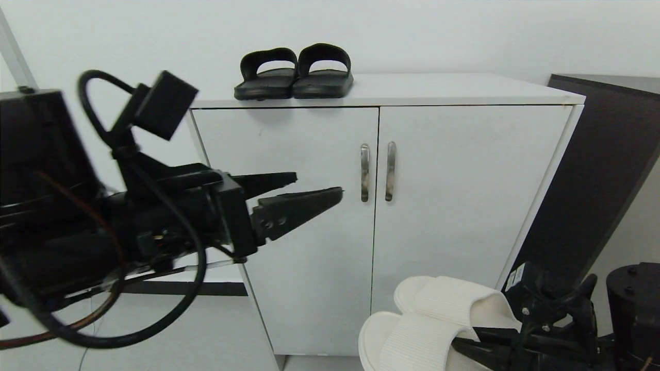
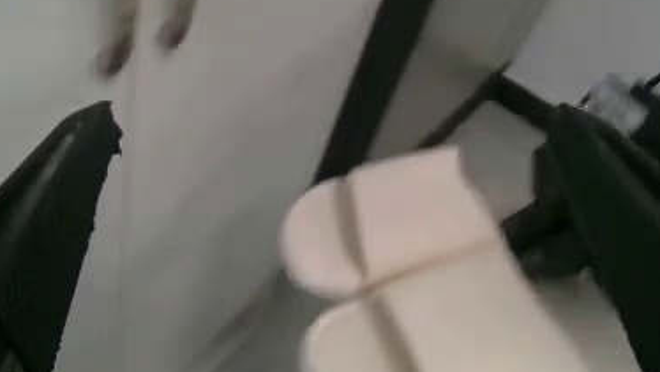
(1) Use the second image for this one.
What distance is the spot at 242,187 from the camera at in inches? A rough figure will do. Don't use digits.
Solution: eighteen inches
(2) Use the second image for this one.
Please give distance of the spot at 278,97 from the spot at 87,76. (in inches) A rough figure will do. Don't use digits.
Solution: eight inches
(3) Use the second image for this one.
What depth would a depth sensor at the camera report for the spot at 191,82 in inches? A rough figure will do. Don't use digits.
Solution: thirteen inches
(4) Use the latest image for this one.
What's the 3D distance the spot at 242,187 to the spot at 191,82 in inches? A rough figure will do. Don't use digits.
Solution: six inches
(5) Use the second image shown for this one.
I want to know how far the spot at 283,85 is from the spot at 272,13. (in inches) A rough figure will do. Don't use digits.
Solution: three inches
